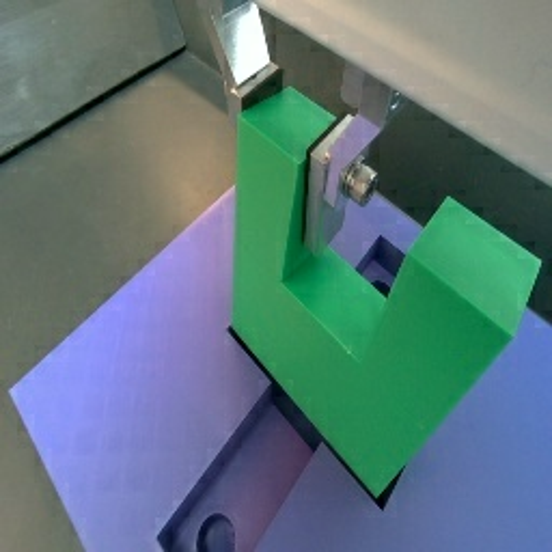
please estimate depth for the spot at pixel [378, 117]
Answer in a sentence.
From the viewpoint of this photo, the spot at pixel [378, 117] is 3.9 inches away.
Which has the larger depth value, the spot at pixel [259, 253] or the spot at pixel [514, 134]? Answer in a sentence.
When the spot at pixel [259, 253] and the spot at pixel [514, 134] are compared by camera distance, the farther is the spot at pixel [259, 253].
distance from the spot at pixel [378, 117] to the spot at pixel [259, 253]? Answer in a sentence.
The spot at pixel [259, 253] lies at a distance from the spot at pixel [378, 117] of about 2.6 inches.
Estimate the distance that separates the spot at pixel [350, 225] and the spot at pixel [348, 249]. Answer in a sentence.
The distance of the spot at pixel [350, 225] from the spot at pixel [348, 249] is about 0.6 inches.
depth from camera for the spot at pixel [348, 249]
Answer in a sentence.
The distance between the lens and the spot at pixel [348, 249] is 8.7 inches.
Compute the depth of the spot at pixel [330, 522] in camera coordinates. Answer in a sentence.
The estimated depth of the spot at pixel [330, 522] from the camera is 5.9 inches.
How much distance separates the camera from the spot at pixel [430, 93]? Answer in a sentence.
Relative to the camera, the spot at pixel [430, 93] sits at a depth of 2.7 inches.
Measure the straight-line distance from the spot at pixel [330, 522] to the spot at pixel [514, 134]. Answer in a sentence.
Going straight from the spot at pixel [330, 522] to the spot at pixel [514, 134] covers 5.4 inches.
